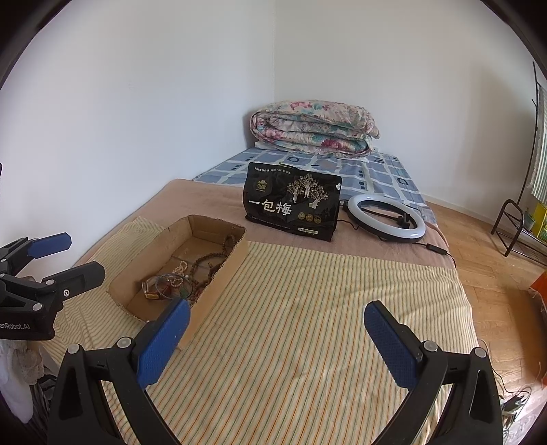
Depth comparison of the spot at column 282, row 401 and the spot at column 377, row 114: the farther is the spot at column 377, row 114.
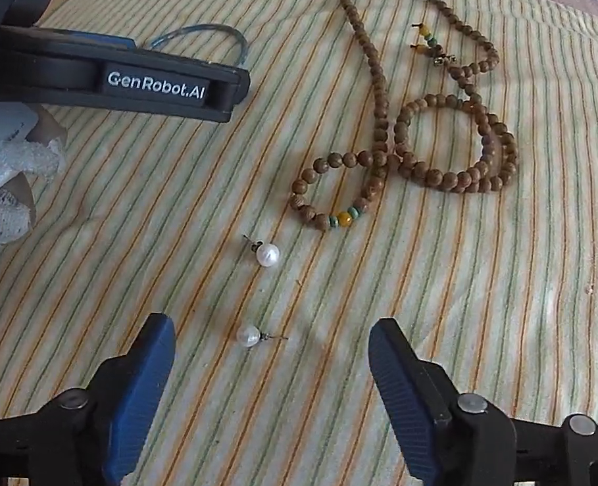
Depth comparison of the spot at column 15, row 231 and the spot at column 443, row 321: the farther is the spot at column 443, row 321.
